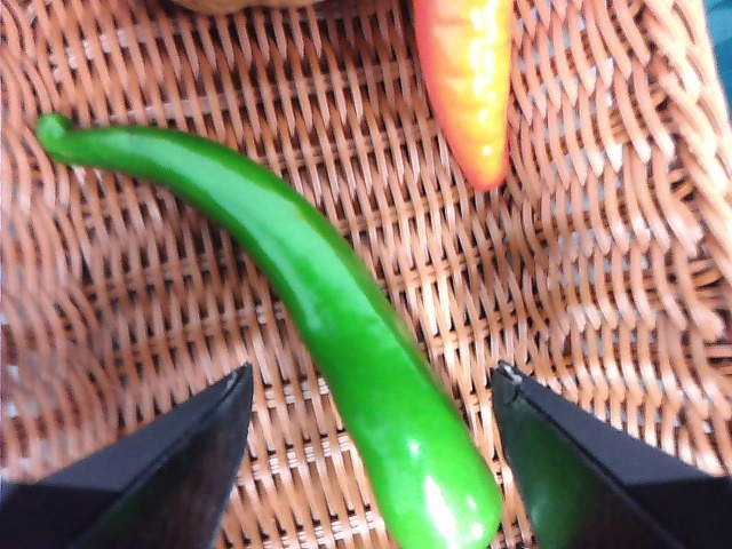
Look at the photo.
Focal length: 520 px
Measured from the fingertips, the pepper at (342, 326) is 1.6 centimetres away.
